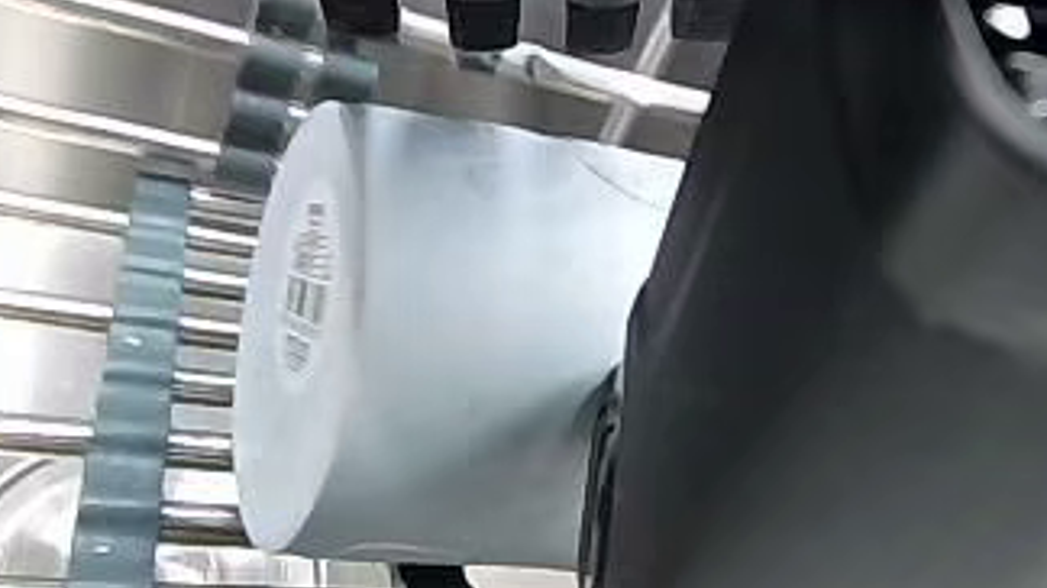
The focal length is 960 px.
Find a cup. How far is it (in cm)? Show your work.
Pixel: (434, 344)
Edges: (399, 559), (482, 124)
Apparent size = sqrt((482 - 399)**2 + (559 - 124)**2) = 443 px
True size ~ 5.5 cm
Depth = focal length * true size / apparent size = 960 * 5.5 / 443 = 11.9 cm
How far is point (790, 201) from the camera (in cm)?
6.0
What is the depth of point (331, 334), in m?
0.12
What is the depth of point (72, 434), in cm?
15.8
